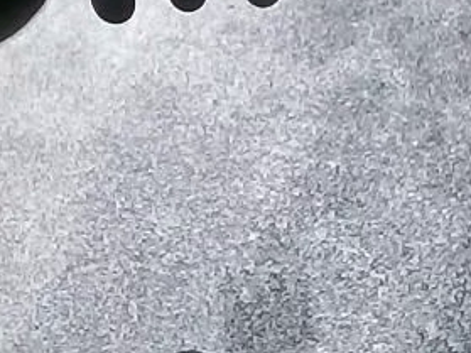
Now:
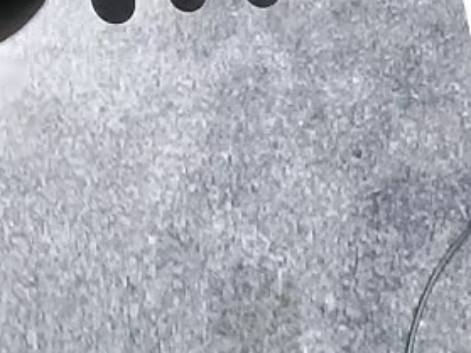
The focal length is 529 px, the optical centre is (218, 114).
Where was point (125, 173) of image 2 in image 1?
[232, 167]
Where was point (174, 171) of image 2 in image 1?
[280, 172]
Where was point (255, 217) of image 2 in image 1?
[359, 231]
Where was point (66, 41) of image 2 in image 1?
[189, 33]
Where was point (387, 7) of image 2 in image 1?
out of view
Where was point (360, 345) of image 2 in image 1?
out of view
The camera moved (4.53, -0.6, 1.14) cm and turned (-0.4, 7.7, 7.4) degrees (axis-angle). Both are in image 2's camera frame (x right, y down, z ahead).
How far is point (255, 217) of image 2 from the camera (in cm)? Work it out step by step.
In image 1: (359, 231)
Lens distortion: small
Without the rotation = (359, 231) rotated by (0.4, -7.7, -7.4) degrees = (298, 210)
Shift in x = 298 − 255 = 43 px
Pixels from centre = 298 − 218 = 80 px
Depth = (focal length × move right − pixels from centre × move ahead) ÷ shift = (529 × 4.53 − 80 × 1.14) ÷ 43 = (2396.37 − 91.2) ÷ 43 = 2305.17 ÷ 43 = 53.6 cm
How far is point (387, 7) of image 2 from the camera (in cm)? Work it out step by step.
In image 1: out of view, so can't triangulate
Estimated depth ≈ 66.0 cm
